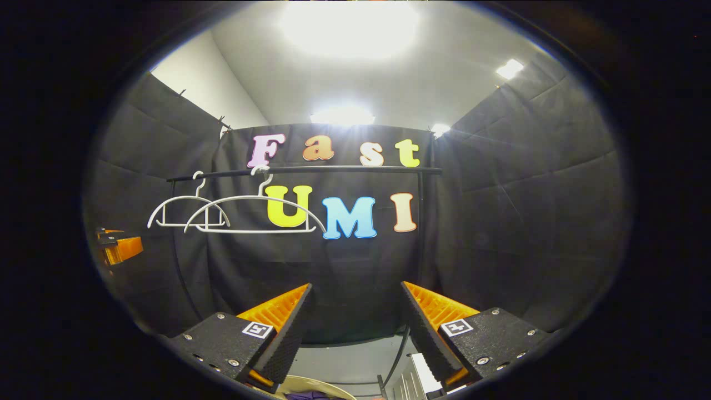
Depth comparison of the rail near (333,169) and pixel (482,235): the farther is pixel (482,235).
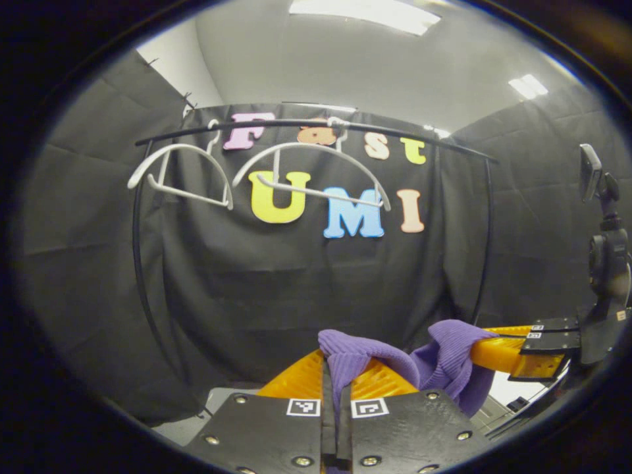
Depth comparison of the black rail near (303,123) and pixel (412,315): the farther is pixel (412,315).
